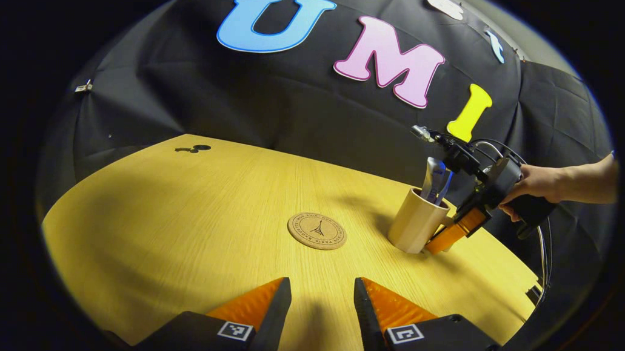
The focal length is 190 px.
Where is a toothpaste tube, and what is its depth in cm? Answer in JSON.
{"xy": [432, 178], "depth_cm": 28.8}
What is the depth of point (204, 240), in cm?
18.7
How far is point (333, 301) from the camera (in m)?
0.174
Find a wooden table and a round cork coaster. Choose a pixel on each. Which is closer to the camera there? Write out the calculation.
Wooden table: pixel (182, 215), depth ~ 20.4 cm
Round cork coaster: pixel (316, 231), depth ~ 28.8 cm
Compare the depths: 20.4 < 28.8
Closer: wooden table
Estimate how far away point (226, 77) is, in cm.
40.7
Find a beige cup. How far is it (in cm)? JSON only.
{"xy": [418, 220], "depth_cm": 29.2}
